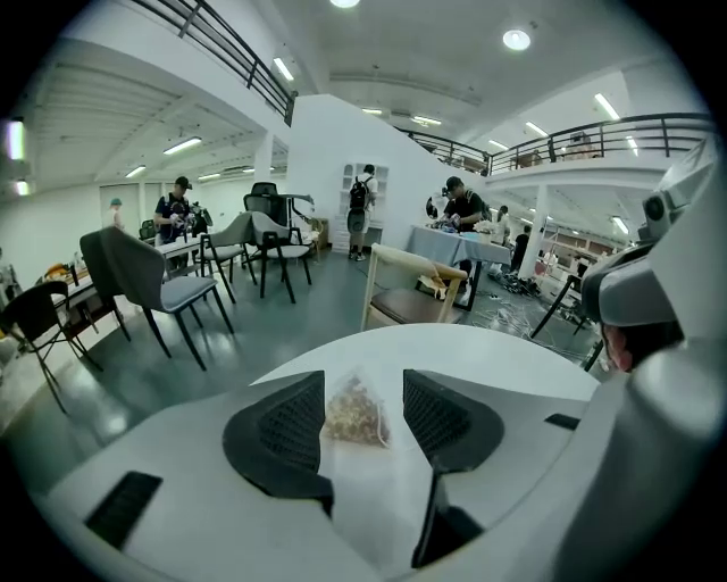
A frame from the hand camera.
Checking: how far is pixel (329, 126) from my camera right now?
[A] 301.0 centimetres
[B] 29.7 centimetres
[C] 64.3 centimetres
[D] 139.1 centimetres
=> [A] 301.0 centimetres
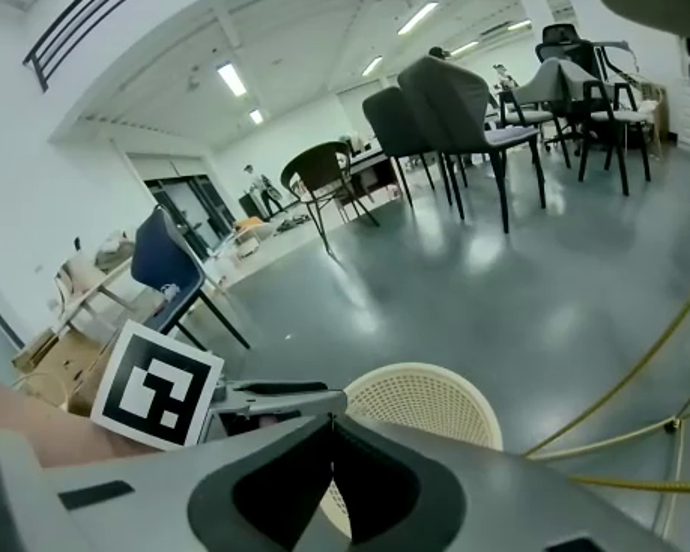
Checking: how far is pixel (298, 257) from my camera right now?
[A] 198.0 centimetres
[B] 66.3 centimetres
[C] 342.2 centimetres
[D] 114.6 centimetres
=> [A] 198.0 centimetres
